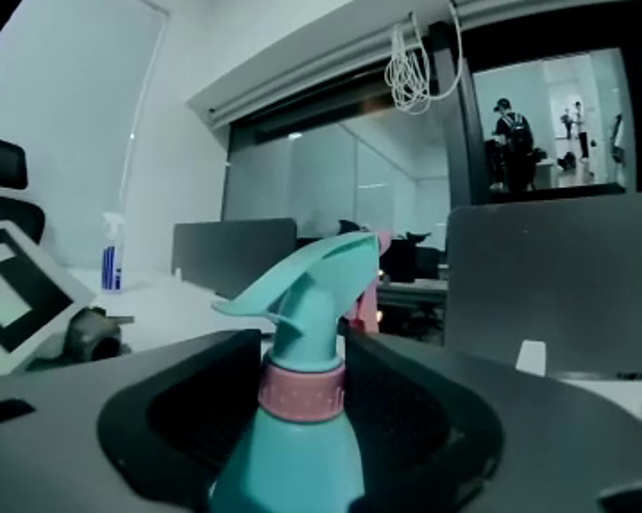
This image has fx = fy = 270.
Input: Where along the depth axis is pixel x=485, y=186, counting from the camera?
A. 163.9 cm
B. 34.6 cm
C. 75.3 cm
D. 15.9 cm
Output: C.
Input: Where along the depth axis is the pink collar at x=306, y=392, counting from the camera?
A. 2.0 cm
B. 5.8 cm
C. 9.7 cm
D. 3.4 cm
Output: C.
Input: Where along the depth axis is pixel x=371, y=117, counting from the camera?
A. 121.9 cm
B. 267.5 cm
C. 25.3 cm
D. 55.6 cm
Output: A.
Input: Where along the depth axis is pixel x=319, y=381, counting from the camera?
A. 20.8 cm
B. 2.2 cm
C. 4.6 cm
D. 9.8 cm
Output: D.
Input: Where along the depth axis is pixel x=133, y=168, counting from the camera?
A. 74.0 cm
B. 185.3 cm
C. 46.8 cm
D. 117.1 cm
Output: D.
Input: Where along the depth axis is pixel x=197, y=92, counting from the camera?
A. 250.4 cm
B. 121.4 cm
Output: B.
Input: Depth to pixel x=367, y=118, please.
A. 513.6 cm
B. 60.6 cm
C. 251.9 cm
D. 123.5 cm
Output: D.
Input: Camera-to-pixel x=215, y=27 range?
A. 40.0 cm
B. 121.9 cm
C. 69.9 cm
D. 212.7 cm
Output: B.
